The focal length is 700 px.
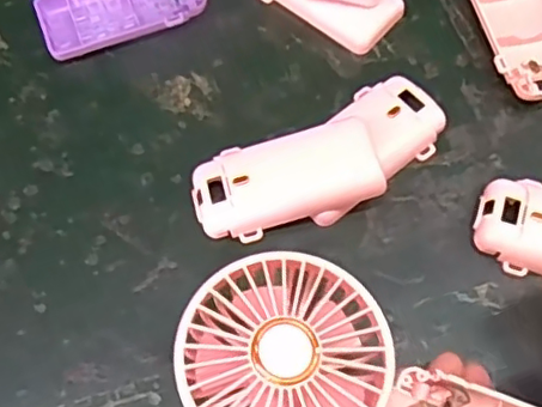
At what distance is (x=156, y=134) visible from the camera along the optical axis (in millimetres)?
381

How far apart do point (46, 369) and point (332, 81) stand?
21.6 cm

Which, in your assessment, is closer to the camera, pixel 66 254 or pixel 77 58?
pixel 66 254

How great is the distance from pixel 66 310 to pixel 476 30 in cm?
27.6

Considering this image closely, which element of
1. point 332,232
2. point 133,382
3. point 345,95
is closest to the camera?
point 133,382

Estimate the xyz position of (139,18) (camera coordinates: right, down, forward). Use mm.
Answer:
(-77, -107, 404)

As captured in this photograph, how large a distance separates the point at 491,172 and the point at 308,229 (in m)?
0.103

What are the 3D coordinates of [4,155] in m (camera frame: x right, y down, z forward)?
(-0.144, -0.026, 0.374)

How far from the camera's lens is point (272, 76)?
0.399 meters

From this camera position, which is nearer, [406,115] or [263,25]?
[406,115]

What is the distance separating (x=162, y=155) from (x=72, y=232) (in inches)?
2.48

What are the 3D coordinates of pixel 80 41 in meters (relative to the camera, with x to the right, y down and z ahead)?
(-0.108, -0.092, 0.393)

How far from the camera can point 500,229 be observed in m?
0.347

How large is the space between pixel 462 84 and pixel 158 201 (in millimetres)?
182

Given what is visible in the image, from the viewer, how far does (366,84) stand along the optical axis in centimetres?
39.3

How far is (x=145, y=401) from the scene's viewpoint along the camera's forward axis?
12.61 inches

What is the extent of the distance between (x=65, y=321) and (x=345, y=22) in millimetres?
224

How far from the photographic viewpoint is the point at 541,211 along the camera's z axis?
347 millimetres

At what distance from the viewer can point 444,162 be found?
37.6cm

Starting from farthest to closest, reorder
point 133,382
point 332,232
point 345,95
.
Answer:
1. point 345,95
2. point 332,232
3. point 133,382

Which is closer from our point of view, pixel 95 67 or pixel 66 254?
pixel 66 254

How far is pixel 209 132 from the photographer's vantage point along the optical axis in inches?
15.06

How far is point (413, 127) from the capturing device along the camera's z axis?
1.210ft
